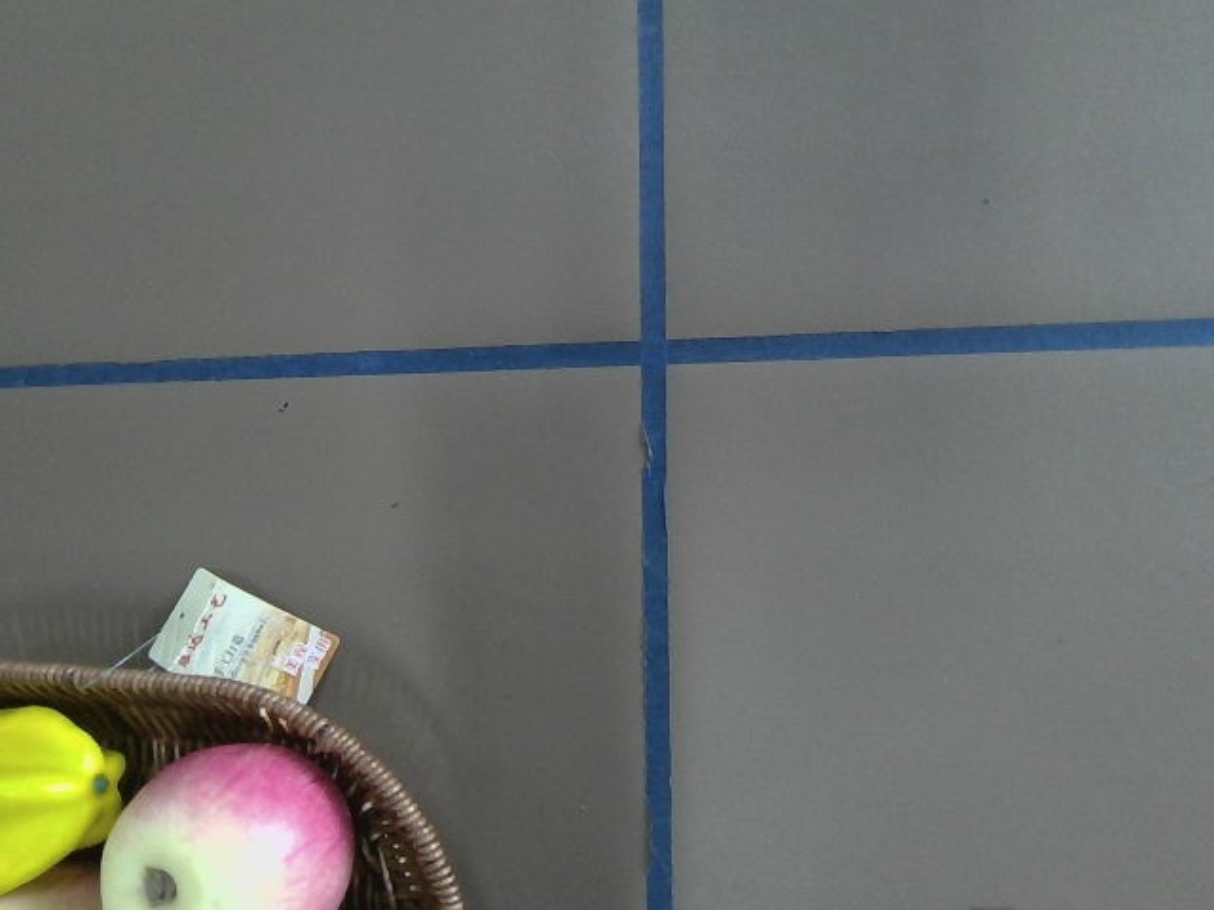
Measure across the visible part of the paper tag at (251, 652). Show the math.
Actual size: about 7.0 cm
Edge pixels: (174, 613), (316, 685)
Apparent size = sqrt((316 - 174)^2 + (685 - 613)^2) = 159 px
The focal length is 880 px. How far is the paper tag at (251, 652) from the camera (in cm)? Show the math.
Depth = focal length * actual size / apparent size = 880 * 7.0 / 159 = 38.7 cm
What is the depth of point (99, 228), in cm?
39.3
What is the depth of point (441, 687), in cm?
36.3
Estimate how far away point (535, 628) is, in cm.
35.7
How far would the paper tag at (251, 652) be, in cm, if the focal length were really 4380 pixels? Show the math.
Depth = focal length * actual size / apparent size = 4380 * 7.0 / 159 = 192.8 cm
